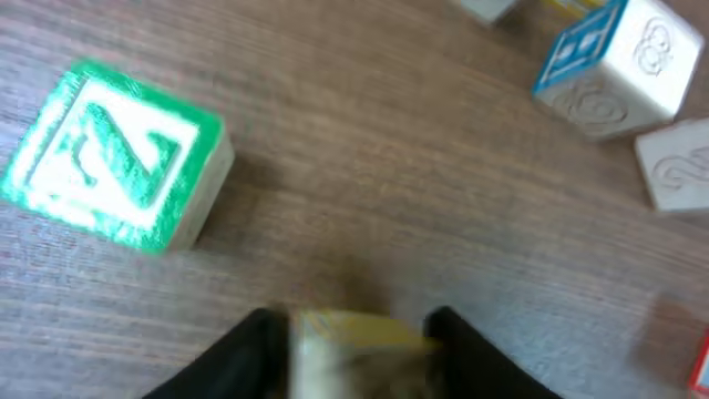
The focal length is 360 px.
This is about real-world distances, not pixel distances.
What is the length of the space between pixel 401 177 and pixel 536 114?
0.060 m

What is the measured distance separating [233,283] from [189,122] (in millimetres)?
47

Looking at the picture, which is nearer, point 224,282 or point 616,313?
point 224,282

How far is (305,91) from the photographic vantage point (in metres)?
0.110

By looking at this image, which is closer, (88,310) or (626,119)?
(88,310)

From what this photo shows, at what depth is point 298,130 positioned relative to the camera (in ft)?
0.356

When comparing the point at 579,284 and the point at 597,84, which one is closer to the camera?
the point at 597,84

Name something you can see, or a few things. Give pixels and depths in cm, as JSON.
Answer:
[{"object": "plain cube", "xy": [677, 166], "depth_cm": 12.2}, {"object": "blue-marked cube", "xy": [614, 61], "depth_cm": 10.4}, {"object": "pale cube", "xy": [355, 346], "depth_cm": 7.7}]

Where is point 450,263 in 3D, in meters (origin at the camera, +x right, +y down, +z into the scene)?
(0.031, 0.020, 0.117)

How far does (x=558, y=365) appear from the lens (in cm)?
12.4

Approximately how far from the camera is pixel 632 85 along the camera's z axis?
0.106 m

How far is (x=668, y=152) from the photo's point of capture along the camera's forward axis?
0.123m

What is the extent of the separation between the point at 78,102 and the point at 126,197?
0.067ft

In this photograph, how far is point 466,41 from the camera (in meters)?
0.127

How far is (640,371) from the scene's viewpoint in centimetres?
13.3

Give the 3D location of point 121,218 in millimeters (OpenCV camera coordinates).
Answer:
(-44, 4, 67)

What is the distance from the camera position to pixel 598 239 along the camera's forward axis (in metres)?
0.134

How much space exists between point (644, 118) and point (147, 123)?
14.0 centimetres
